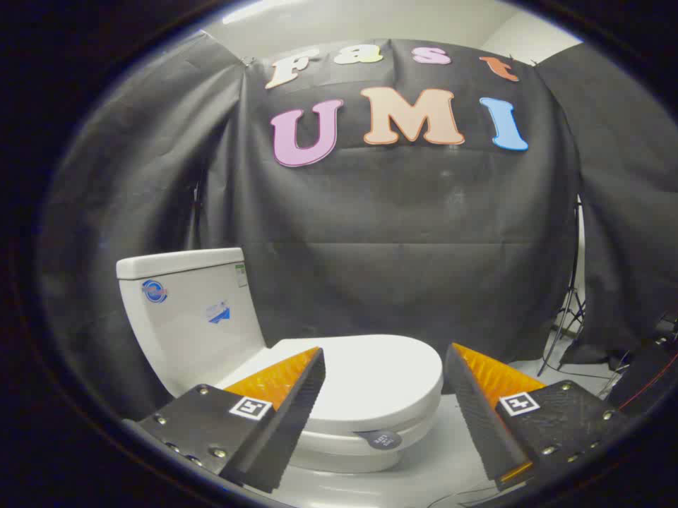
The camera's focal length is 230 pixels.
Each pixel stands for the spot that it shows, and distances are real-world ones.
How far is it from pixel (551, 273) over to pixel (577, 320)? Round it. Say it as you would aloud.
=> forty-four centimetres
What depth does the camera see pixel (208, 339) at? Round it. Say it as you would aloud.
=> forty-one centimetres
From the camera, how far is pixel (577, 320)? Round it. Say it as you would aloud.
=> sixty centimetres
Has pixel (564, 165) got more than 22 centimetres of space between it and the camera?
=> yes
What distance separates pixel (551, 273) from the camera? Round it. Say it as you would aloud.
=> fifty-eight centimetres
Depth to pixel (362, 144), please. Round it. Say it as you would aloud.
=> seventy-two centimetres
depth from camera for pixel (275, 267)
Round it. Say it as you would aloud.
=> eighty-five centimetres
